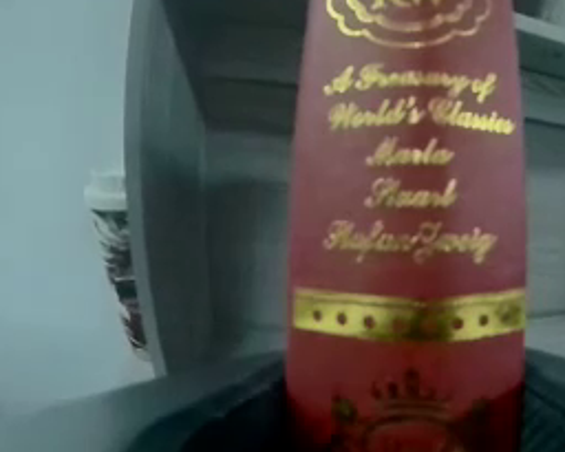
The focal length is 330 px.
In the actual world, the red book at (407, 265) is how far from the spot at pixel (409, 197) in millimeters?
13 mm
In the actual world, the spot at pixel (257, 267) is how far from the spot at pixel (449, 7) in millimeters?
339 mm
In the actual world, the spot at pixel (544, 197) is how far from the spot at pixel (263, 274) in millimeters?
349 mm
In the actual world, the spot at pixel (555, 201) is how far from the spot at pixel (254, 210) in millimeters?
363 mm
